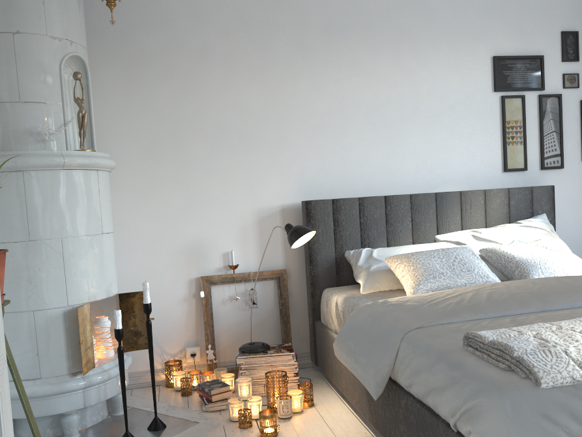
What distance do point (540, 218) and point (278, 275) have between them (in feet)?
5.59

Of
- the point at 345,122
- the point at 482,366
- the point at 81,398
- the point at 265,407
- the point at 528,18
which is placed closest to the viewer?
the point at 482,366

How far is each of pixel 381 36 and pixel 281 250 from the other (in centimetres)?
150

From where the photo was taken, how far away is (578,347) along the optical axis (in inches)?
65.2

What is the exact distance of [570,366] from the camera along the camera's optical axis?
1.57 meters

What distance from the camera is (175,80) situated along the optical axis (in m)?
3.45

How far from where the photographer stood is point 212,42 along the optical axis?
3.49 metres

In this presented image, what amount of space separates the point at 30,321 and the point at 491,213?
275cm

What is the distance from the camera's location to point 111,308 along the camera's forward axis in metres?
3.00

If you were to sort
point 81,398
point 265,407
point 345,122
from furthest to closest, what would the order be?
point 345,122 → point 265,407 → point 81,398

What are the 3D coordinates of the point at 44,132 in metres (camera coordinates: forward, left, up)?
(2.66, 1.13, 0.39)

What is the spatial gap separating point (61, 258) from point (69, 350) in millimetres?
428

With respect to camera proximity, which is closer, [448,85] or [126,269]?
[126,269]

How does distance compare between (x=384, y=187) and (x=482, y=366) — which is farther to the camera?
(x=384, y=187)

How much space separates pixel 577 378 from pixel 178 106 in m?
2.63

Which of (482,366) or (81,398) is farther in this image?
(81,398)

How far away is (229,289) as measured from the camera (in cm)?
354

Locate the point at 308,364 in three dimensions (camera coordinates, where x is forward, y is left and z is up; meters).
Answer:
(3.61, -0.11, -0.92)

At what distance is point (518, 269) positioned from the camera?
3.02 metres

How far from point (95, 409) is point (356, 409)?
50.9 inches

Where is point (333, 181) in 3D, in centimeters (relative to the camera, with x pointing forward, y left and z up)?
(366, -27, 23)

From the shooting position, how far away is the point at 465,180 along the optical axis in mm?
3842

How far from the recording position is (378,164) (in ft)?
12.2
